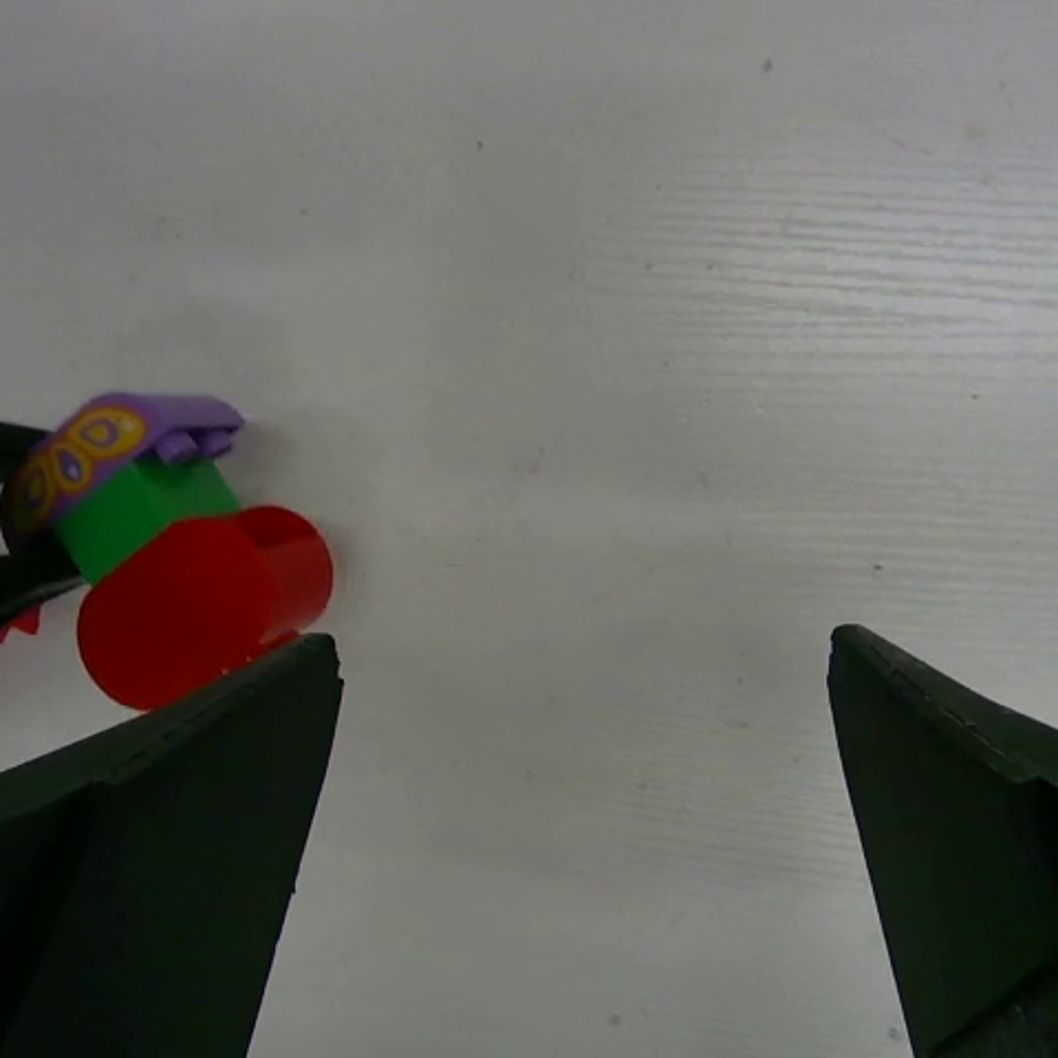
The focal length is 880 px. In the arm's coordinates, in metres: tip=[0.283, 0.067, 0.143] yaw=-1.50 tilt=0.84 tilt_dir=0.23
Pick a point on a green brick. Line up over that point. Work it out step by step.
Green brick: pixel (150, 494)
Spot straight below the gripper: (666, 578)
Error right in the picture ~ -0.122 m
Error up in the picture ~ 0.028 m
Picture right, in the arm's axes = (cos(yaw), sin(yaw)) = (cos(-1.50), sin(-1.50)) = (0.071, -0.997)
Picture up, in the arm's axes = (-sin(yaw), cos(yaw)) = (0.997, 0.071)
Move = error right * picture right + error up * picture up = -0.122 * (0.071, -0.997) + 0.028 * (0.997, 0.071) = (0.019, 0.124) m
Goal = tip + move = (0.283, 0.067) + (0.019, 0.124) = (0.302, 0.191) m
Distance to move = sqrt(0.019**2 + 0.124**2) = 0.125 m
Lined up before moving (within 0.02 m)? 0.125 >= 0.02, so no
